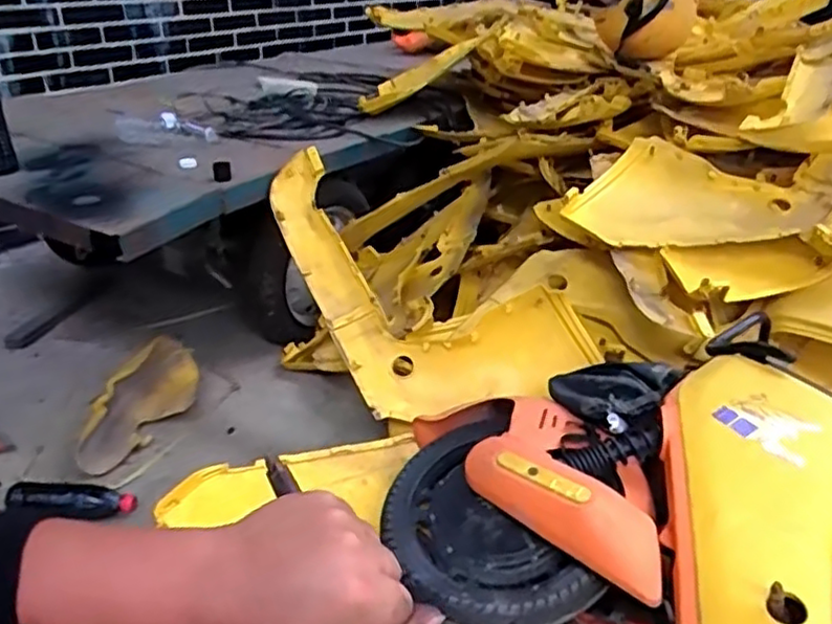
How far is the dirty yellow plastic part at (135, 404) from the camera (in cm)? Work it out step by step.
Edges: (75, 459), (193, 356)
True size ≈ 32.5 cm
Size in pixels = sqrt((193 - 75)^2 + (459 - 356)^2) = 157 px
Focal length ≈ 700 px
Depth = focal length * true size / size in pixels = 700 * 32.5 / 157 = 144.9 cm
